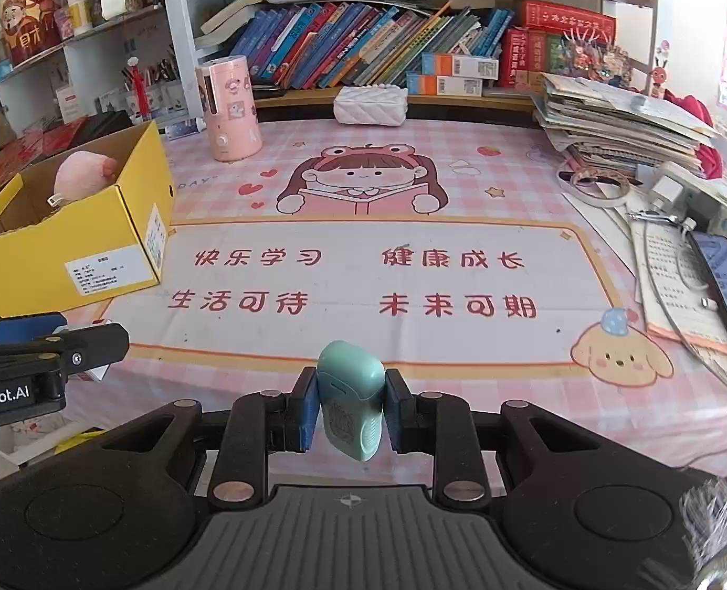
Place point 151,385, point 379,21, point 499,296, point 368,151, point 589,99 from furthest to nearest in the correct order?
point 379,21
point 368,151
point 589,99
point 499,296
point 151,385

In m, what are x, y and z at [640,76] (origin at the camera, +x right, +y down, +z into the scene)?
(0.567, -0.434, 0.549)

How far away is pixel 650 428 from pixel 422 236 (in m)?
0.279

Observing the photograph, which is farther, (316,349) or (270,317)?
(270,317)

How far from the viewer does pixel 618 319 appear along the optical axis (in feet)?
0.962

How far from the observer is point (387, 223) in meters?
0.410

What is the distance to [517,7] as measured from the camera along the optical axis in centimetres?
59.2

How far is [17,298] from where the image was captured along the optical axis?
0.295 metres

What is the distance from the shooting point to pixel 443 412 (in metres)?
0.088

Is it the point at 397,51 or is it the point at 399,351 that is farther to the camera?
the point at 397,51

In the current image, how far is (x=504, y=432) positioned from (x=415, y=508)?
4.0 centimetres

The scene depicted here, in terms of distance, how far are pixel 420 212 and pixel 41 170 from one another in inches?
20.50

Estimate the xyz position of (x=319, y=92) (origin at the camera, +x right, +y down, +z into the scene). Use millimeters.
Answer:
(-85, -404, 705)

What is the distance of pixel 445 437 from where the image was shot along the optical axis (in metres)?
0.076

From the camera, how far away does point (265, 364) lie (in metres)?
0.284

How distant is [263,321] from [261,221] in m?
0.158

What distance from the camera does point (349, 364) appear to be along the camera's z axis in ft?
0.391

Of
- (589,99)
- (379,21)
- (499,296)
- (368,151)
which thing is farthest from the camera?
(379,21)

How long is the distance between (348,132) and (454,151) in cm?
18.6

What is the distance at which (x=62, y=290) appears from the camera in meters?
0.313

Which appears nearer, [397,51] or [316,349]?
[316,349]

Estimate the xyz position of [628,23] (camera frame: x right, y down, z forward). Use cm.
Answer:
(65.5, -65.0, 60.9)

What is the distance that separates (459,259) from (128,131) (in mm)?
437
